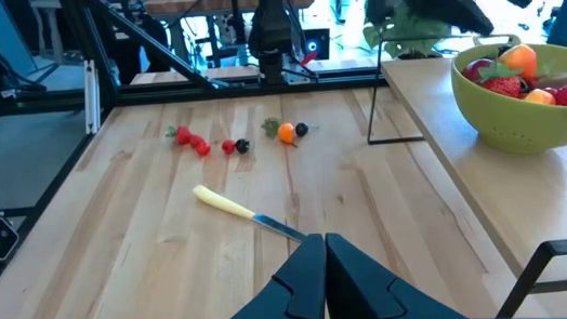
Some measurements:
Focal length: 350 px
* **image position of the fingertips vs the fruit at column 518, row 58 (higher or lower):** lower
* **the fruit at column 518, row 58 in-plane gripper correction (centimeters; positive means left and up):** -19.4, 5.9
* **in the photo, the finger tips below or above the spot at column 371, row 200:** below
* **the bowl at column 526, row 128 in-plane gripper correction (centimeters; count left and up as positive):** -17.9, 0.5
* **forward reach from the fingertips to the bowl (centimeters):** 19.4
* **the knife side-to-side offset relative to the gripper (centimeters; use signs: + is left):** 12.8
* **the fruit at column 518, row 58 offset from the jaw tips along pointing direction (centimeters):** 24.9
